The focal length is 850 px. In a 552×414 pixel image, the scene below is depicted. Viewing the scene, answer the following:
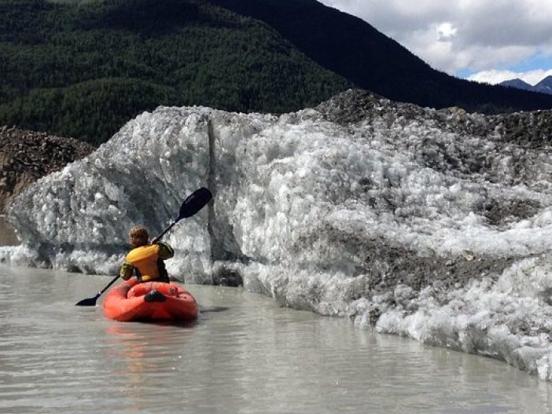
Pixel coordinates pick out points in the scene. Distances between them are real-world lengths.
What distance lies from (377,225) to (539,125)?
14.5 feet

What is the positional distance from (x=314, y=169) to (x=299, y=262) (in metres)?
1.31

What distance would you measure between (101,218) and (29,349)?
7.16 metres

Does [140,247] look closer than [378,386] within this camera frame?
No

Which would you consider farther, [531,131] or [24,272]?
[24,272]

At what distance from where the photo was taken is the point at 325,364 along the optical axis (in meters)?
7.37

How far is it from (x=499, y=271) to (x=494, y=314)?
79cm

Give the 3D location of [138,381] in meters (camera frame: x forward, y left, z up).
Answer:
(6.72, 1.09, -1.38)

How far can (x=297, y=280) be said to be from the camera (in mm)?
10868

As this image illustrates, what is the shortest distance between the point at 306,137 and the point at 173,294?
3.25m

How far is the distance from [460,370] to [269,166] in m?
5.48

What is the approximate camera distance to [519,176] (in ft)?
40.2

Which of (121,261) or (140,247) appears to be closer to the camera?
(140,247)

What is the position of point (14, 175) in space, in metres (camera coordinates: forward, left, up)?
(47.90, 14.81, 1.78)

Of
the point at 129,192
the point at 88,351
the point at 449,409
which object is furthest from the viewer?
the point at 129,192

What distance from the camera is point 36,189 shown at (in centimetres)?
1659

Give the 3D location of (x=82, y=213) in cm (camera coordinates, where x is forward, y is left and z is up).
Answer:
(1549, 353, -11)

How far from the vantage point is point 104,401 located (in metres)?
6.08

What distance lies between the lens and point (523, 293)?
787 centimetres

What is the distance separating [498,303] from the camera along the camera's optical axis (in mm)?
7941

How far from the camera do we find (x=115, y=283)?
47.8 ft

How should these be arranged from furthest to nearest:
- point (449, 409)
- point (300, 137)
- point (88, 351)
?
point (300, 137) → point (88, 351) → point (449, 409)

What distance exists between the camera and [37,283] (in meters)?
14.3
